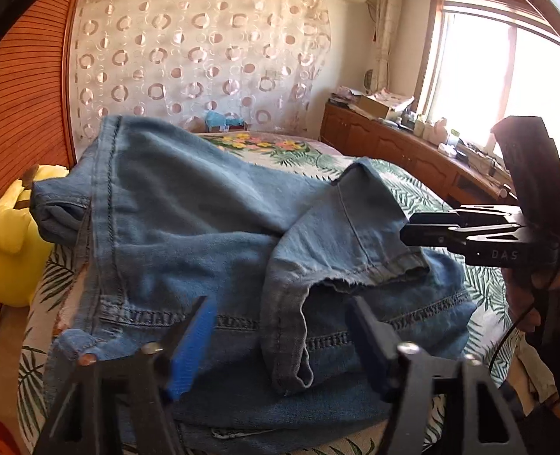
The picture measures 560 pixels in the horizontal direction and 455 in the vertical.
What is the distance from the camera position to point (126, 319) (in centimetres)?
11.7

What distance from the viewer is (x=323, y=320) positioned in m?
0.142

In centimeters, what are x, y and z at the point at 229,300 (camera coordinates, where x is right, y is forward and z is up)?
(-3.2, 14.5, -4.5)

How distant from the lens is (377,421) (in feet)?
0.337

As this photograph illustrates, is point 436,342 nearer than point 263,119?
Yes

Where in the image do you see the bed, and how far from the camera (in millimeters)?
[414, 182], 485 millimeters

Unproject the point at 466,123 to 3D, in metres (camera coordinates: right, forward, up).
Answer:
(1.419, 1.306, 0.822)

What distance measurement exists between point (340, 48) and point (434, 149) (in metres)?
1.373

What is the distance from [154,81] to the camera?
4.798 ft

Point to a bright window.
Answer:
(499, 77)

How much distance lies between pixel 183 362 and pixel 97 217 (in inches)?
5.14

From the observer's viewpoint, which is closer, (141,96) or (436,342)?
(436,342)

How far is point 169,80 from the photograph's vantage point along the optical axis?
151.0 cm

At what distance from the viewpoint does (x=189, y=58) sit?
4.810ft

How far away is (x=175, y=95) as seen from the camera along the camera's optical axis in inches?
63.52

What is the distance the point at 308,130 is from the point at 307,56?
740mm

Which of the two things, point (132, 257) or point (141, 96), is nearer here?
point (132, 257)

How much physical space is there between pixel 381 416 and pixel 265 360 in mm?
83

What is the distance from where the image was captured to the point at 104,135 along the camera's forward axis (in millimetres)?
141
